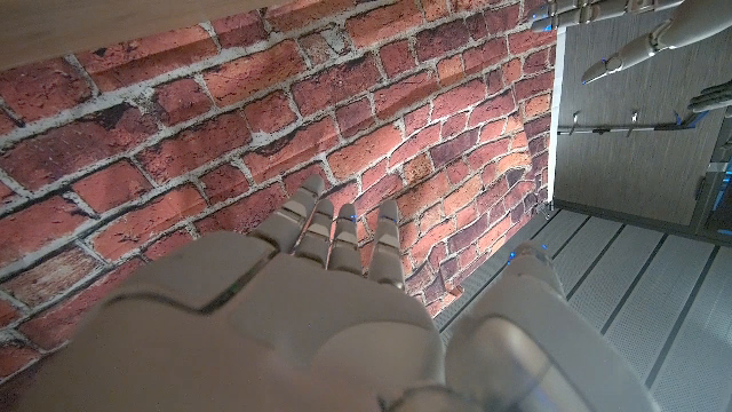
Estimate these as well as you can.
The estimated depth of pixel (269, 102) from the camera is 48 centimeters.
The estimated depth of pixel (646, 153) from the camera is 153 centimeters.
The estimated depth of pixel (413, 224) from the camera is 70 centimeters.
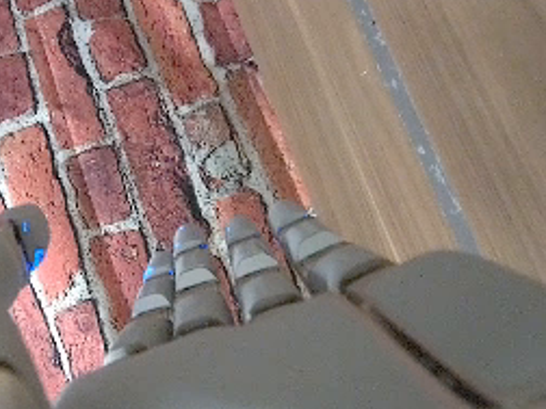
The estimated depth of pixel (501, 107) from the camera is 23 centimeters.
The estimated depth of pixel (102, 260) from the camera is 47 centimeters.
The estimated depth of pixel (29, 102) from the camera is 51 centimeters.
